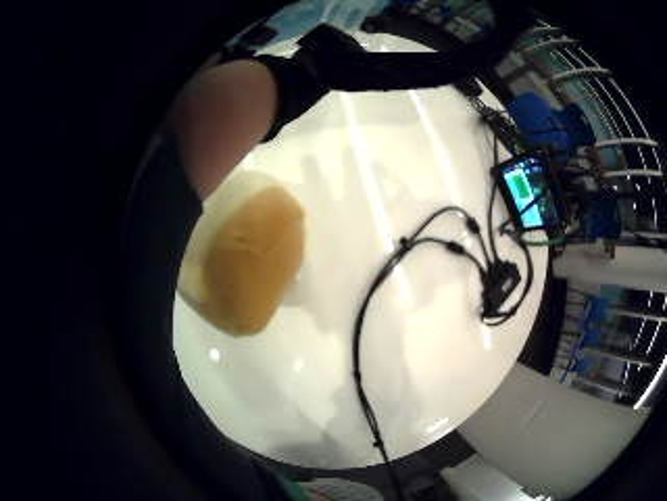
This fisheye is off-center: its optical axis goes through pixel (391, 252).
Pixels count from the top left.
Input: Checking: how far is pixel (495, 243) from my camera right now?
A. 16.6 centimeters
B. 23.7 centimeters
C. 11.6 centimeters
D. 34.0 centimeters
Output: B. 23.7 centimeters
Input: What's the camera depth reading for pixel (526, 305)?
A. 27.6 centimeters
B. 14.1 centimeters
Output: A. 27.6 centimeters
Input: Roughly how far is pixel (357, 276) from pixel (495, 243) in the actual scene?
A. 4.8 centimeters
B. 10.1 centimeters
C. 21.2 centimeters
Output: C. 21.2 centimeters
Input: How far does the camera sit from pixel (353, 220)?
A. 35.9 centimeters
B. 17.1 centimeters
Output: B. 17.1 centimeters
Input: What distance separates pixel (357, 276) from the camera?
A. 17.3 centimeters
B. 34.8 centimeters
C. 70.0 centimeters
Output: A. 17.3 centimeters
Input: Determine whether pixel (290, 349) is located at a distance greater than 30 centimeters from the camera.
A. Yes
B. No
Output: B. No
